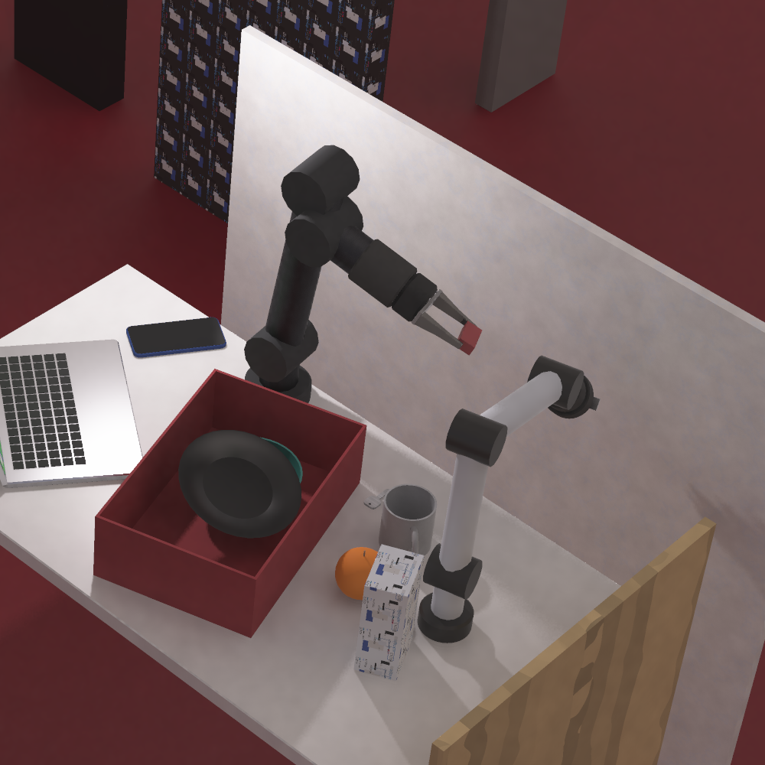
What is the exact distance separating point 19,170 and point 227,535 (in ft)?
7.310

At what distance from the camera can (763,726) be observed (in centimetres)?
489.1

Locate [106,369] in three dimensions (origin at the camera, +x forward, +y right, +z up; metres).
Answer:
(4.191, -0.442, 0.020)

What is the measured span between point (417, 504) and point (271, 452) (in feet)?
0.768

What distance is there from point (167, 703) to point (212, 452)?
1.003 m

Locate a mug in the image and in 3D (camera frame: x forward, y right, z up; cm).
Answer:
(408, 519), at (399.4, 3.9, -20.8)

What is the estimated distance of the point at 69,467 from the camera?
4011mm

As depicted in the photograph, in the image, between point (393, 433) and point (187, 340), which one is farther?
point (393, 433)

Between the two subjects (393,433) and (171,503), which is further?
(393,433)

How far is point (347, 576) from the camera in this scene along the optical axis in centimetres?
383.0

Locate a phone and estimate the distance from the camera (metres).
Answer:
[176, 337], 4.274 metres

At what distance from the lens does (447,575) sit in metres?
3.749

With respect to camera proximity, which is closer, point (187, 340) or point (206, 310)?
point (187, 340)

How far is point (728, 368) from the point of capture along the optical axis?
3963 millimetres

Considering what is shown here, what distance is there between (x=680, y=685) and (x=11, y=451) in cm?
119.3

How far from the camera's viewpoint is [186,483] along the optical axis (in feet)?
12.697

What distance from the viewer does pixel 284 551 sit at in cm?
380.5

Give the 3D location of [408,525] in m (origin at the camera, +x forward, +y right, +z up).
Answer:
(3.896, 0.038, -0.212)

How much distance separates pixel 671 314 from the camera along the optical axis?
3.992m
